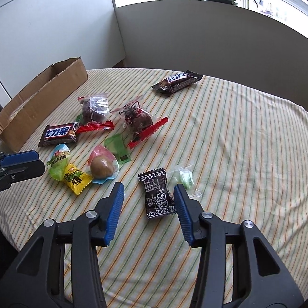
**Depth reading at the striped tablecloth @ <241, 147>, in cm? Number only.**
15.8

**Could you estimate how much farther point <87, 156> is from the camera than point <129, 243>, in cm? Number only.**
6.0

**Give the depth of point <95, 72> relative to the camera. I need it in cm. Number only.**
31.6

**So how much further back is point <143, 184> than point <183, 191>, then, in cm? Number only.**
3.7

